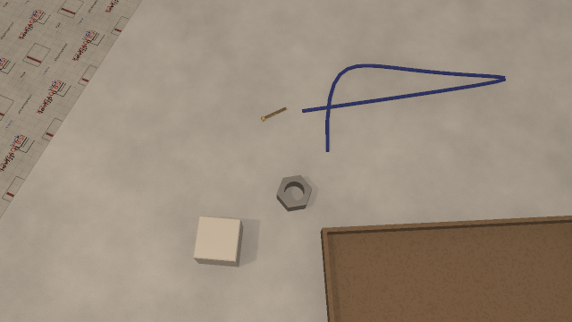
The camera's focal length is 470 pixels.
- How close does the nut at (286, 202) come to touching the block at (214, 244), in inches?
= 1.4
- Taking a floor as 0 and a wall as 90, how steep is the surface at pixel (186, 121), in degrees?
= 0
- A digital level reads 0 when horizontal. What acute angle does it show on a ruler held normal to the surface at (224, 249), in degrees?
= 90
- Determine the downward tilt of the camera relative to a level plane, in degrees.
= 70
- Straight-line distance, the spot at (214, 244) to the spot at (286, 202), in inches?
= 2.7
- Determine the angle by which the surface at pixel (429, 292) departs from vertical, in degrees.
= 90
